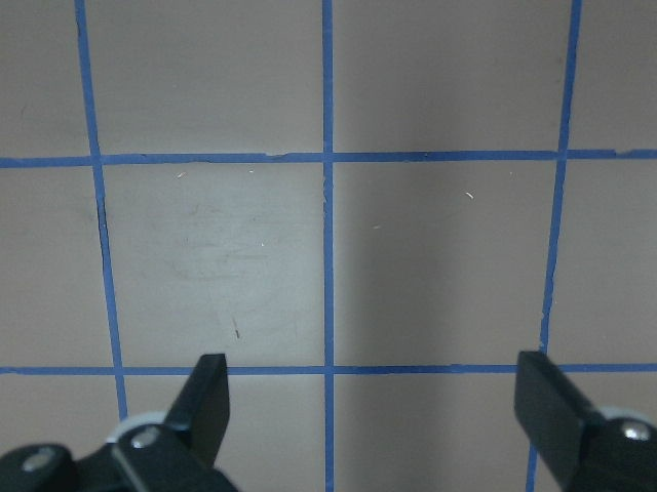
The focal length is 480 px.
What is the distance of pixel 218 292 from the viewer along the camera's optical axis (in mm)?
525

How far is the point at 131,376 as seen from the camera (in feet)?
1.793

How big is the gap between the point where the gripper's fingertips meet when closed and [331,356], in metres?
0.391

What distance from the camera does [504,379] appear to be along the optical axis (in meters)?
0.544

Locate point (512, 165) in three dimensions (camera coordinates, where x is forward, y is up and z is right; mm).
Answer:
(493, 81, 181)

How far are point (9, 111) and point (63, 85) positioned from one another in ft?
0.206

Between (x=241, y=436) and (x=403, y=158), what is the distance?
0.368m

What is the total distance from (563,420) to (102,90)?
1.661ft

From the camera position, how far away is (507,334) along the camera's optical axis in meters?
0.533

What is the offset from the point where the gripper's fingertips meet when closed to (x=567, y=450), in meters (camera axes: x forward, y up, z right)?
(-0.048, -0.009, 0.042)

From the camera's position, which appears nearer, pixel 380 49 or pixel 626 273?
pixel 380 49

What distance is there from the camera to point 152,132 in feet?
1.603

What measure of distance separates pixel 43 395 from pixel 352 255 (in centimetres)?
39.2

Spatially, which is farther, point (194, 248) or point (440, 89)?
point (194, 248)

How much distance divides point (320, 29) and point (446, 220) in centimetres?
23.0

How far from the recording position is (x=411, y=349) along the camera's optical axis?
0.537 meters

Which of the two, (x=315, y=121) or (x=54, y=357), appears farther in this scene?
(x=54, y=357)

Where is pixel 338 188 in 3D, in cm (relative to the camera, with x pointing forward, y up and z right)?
(49.9, 5.9, 0.1)

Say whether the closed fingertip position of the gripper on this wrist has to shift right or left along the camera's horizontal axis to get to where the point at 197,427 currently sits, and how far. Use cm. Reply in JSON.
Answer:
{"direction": "left", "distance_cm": 4.5}

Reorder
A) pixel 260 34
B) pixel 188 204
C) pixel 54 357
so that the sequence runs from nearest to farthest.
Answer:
pixel 260 34 < pixel 188 204 < pixel 54 357

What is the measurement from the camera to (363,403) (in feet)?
1.809

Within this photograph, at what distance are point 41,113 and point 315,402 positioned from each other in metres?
0.423

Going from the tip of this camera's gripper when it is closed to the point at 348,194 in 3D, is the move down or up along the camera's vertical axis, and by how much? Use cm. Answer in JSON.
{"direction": "up", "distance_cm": 9.1}

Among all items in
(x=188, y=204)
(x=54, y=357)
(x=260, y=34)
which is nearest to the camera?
(x=260, y=34)

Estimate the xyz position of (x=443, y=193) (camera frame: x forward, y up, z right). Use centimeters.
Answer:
(50.0, 5.3, 11.1)

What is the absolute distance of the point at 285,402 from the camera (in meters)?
0.552

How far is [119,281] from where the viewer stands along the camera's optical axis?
0.522 metres
